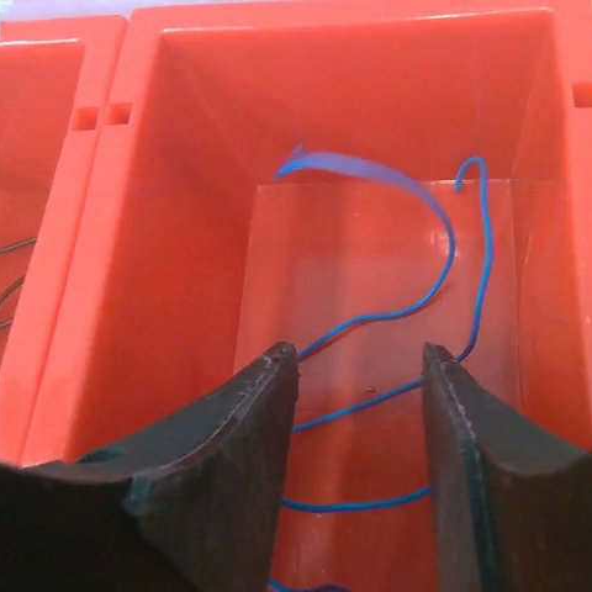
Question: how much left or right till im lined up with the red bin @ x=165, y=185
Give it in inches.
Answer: left: 2 inches

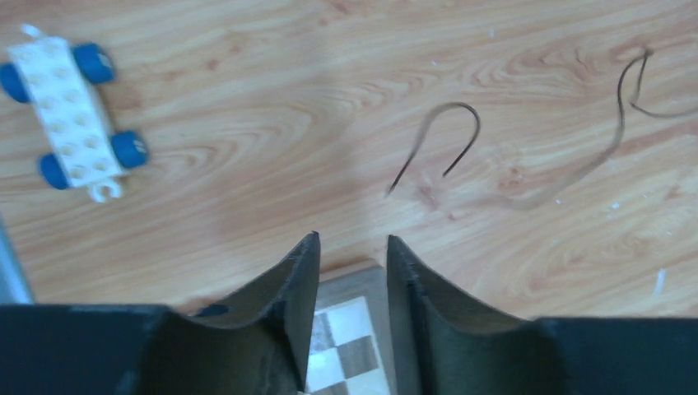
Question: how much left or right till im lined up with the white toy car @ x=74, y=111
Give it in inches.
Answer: left: 7 inches

